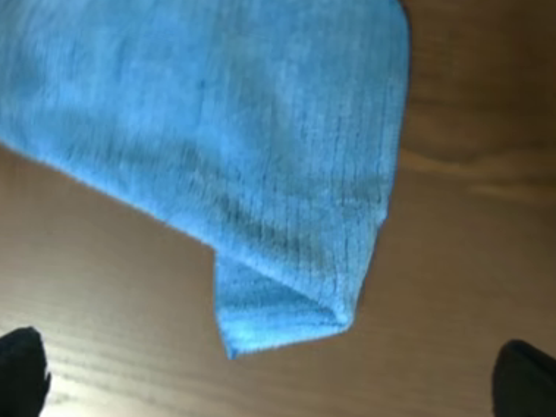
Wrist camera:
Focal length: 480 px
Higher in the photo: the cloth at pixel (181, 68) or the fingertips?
the cloth at pixel (181, 68)
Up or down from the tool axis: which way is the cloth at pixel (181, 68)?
up
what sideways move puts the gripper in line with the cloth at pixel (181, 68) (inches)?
left by 2.1
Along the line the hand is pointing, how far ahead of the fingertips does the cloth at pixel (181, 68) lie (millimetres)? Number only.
218
